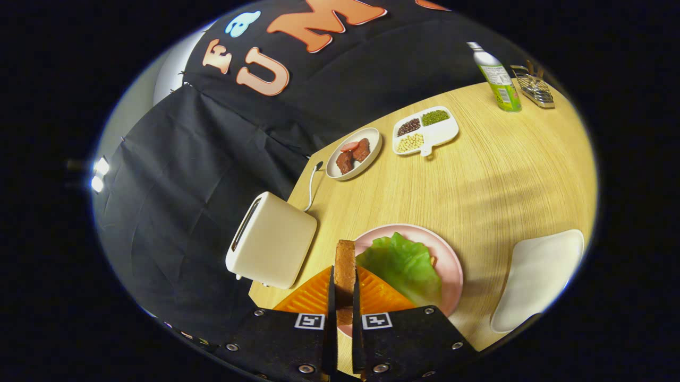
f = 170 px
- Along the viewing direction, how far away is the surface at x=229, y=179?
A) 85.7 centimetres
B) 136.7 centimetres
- A
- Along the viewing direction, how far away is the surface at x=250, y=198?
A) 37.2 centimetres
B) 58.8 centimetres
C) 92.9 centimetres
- C
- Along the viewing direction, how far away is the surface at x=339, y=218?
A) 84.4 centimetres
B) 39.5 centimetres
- B
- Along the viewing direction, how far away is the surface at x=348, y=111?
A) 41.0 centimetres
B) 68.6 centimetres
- B
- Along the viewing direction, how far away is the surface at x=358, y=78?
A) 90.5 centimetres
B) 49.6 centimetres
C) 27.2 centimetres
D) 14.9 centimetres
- B
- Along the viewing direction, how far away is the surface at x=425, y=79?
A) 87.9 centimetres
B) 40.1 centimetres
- B
